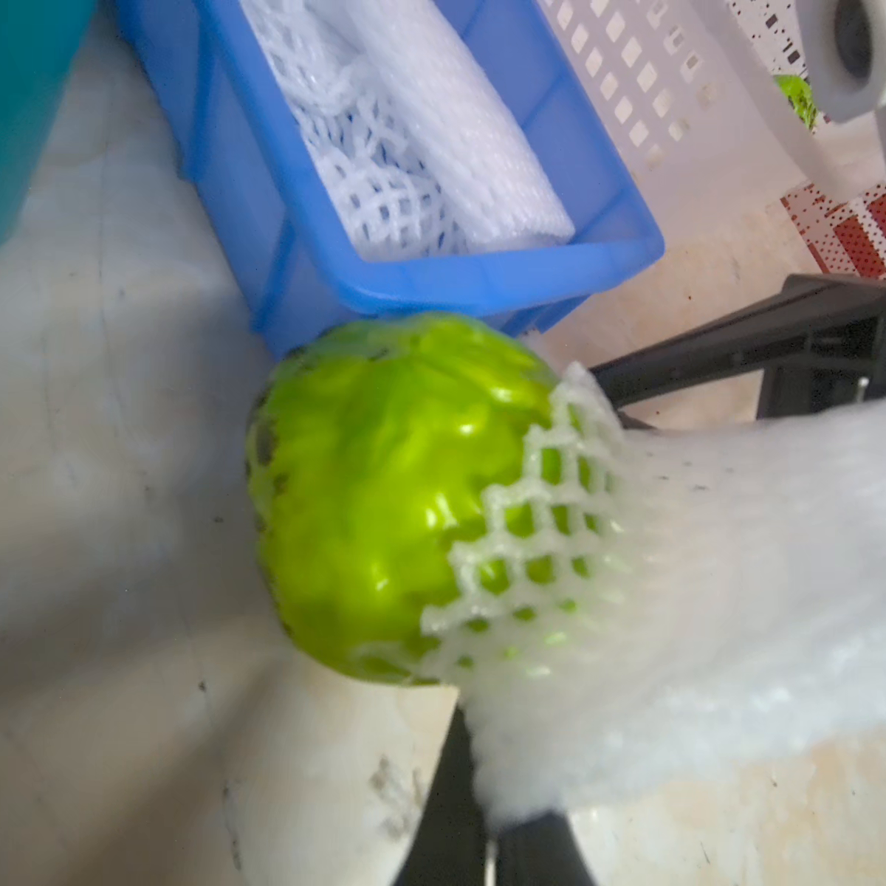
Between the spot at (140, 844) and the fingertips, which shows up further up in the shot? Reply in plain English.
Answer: The fingertips are further up in the shot.
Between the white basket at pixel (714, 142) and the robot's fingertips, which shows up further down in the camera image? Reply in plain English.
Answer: In the camera image, the robot's fingertips appear further down.
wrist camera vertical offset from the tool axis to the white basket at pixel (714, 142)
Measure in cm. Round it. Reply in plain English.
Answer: In the end effector frame, the vertical misalignment between the approach axis and the white basket is 10cm up.
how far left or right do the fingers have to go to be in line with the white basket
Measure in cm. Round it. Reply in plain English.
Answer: Laterally, the white basket lies away from the gripper tips by 8cm right.
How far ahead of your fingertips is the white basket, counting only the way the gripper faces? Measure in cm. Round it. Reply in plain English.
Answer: Depth-wise, along the approach, the white basket lies in front of the fingers by 14cm.
